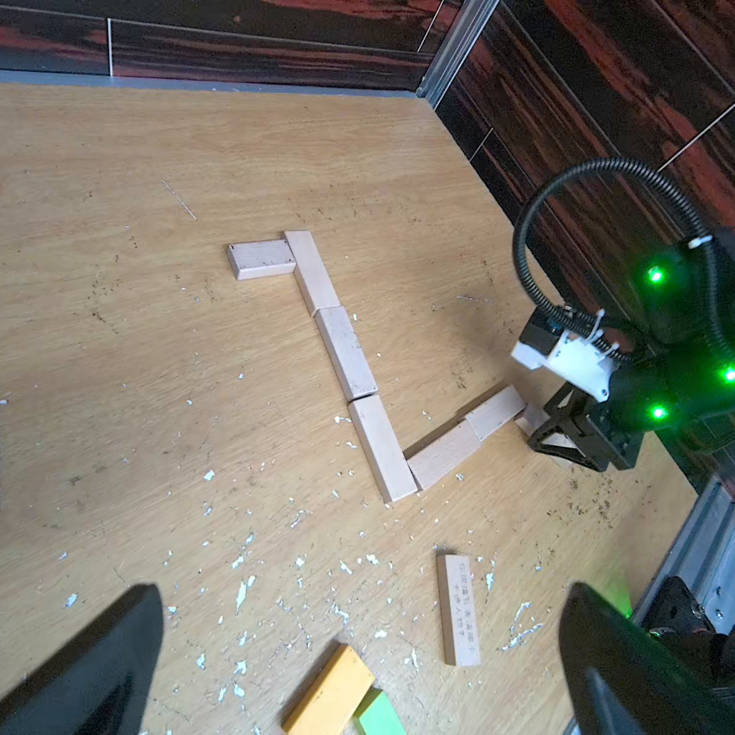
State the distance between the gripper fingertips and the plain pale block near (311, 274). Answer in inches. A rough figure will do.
The gap is 14 in.

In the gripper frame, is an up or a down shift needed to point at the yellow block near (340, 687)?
It's down.

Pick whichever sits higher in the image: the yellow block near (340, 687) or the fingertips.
In the image, the fingertips appear higher than the yellow block near (340, 687).

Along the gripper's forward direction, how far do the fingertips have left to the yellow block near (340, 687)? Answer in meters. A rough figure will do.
The yellow block near (340, 687) is 0.09 m ahead.

